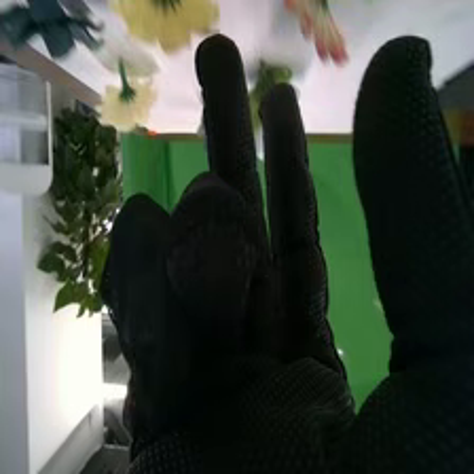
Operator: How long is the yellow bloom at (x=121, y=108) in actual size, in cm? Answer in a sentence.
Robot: The true length of the yellow bloom at (x=121, y=108), not its pixel size, is 3.7 cm.
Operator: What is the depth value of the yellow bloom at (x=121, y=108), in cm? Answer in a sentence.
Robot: The distance from the camera to the yellow bloom at (x=121, y=108) is 17.9 cm.
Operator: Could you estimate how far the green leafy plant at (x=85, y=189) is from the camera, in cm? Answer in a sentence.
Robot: The z-distance from the camera to the green leafy plant at (x=85, y=189) is 255.4 cm.
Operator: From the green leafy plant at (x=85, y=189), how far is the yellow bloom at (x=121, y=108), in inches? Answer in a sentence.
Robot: In the real scene, the green leafy plant at (x=85, y=189) and the yellow bloom at (x=121, y=108) are separated by 112.3 in, point to point.
